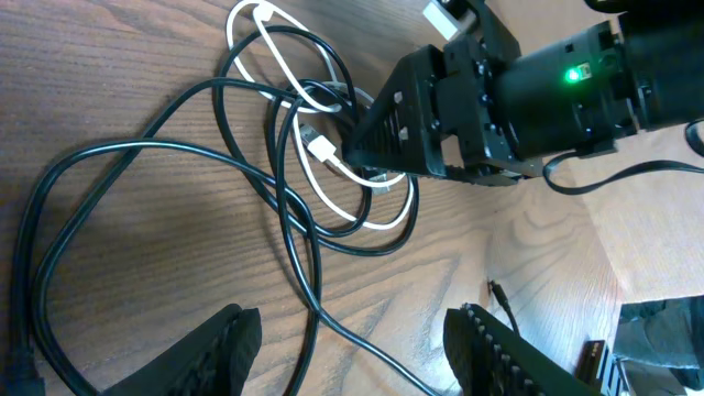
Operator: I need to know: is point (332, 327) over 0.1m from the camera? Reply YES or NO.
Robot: YES
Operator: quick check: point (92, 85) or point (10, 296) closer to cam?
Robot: Point (10, 296)
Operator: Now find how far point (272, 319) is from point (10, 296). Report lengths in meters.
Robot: About 0.099m
